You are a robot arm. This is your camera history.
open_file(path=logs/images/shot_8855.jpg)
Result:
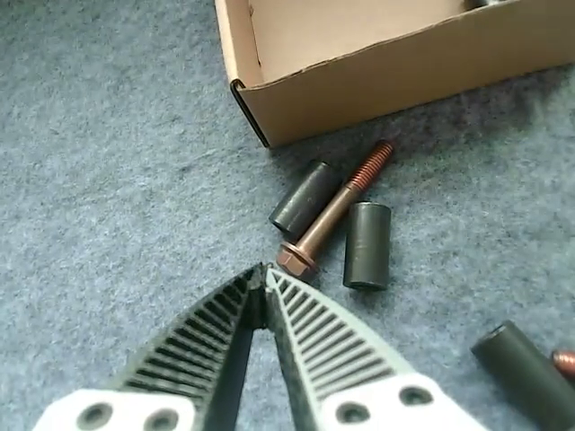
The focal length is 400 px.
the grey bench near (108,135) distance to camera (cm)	24.0
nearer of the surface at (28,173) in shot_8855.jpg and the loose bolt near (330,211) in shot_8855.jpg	loose bolt near (330,211) in shot_8855.jpg
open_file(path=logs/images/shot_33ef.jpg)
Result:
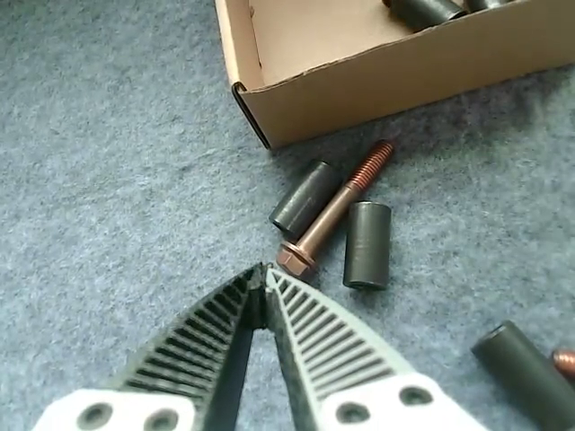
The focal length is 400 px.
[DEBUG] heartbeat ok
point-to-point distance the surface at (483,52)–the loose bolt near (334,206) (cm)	8.6
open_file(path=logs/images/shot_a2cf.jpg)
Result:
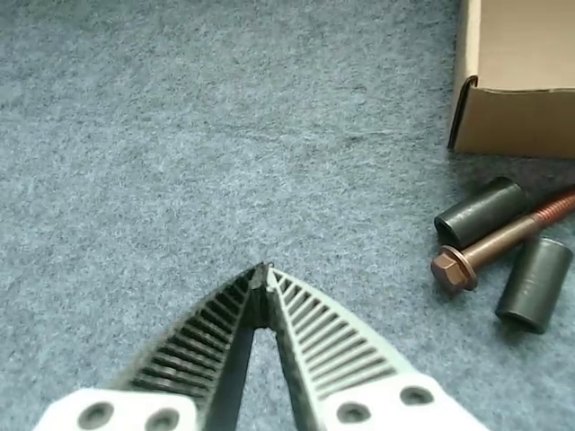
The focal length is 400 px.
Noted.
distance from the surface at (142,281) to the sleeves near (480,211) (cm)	16.4
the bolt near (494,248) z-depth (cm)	16.6
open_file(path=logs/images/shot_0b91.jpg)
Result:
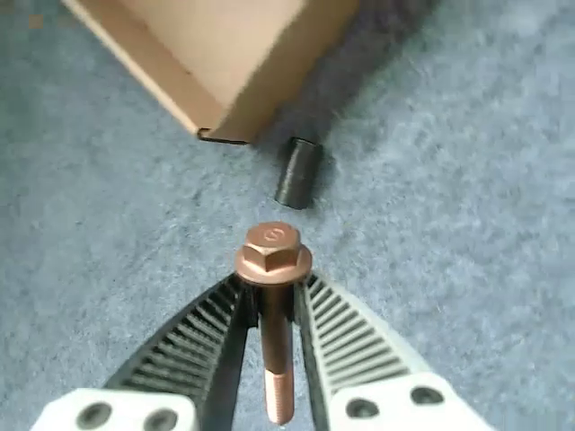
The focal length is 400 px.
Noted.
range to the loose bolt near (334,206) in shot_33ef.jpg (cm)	17.6
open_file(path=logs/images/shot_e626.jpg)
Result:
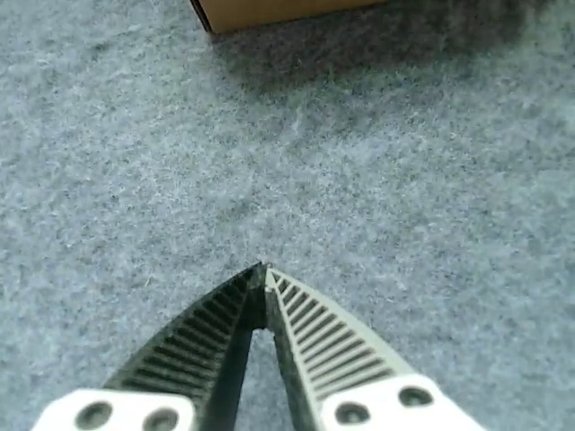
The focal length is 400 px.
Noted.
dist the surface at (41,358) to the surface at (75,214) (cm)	5.5
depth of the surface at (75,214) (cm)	15.8
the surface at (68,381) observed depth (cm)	14.7
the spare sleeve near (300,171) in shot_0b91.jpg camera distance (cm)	20.2
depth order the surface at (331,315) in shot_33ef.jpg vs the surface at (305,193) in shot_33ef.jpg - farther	surface at (305,193) in shot_33ef.jpg
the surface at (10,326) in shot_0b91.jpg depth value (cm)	32.6
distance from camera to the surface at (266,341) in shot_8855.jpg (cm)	17.4
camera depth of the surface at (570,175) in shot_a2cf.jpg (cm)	18.1
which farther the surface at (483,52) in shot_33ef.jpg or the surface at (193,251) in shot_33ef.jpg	surface at (193,251) in shot_33ef.jpg
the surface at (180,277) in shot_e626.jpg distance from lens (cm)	14.9
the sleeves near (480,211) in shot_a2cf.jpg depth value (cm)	16.8
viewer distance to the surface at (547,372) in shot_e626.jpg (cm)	13.0
